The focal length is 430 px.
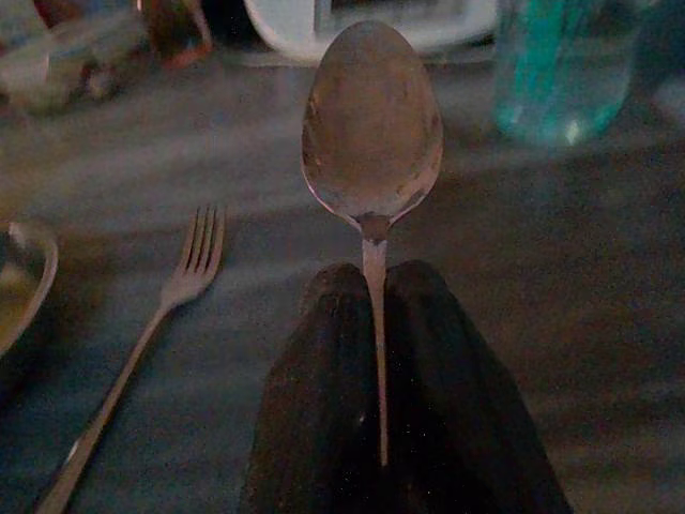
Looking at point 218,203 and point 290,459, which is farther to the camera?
point 218,203

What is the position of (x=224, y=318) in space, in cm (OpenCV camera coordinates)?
(-4.5, 2.6, 16.3)

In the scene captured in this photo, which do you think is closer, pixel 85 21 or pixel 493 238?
pixel 493 238

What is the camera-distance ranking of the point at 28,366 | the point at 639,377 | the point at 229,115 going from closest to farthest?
the point at 639,377, the point at 28,366, the point at 229,115

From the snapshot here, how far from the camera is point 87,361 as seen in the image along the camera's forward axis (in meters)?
0.160

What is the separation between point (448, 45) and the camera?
1.013 ft

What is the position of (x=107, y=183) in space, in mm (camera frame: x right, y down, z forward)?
(-145, -40, 264)

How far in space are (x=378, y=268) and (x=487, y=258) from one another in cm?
7.3

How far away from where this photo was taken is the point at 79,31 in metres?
0.412

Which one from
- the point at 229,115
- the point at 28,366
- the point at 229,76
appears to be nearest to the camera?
the point at 28,366

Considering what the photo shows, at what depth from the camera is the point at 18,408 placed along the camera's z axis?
0.498 feet

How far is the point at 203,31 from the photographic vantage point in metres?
0.457

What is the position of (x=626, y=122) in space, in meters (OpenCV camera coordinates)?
(0.133, -0.060, 0.203)

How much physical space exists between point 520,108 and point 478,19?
0.124 metres

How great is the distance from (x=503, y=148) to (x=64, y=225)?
9.25 inches

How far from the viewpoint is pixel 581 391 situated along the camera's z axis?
0.118m

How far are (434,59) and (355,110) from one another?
20.8cm

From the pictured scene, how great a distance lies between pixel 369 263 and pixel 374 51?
0.204ft

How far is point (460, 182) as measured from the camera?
19.7 cm

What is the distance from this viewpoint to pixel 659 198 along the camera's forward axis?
0.544 ft

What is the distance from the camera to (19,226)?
0.688 ft

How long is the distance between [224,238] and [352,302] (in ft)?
0.441

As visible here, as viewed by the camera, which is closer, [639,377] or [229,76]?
[639,377]
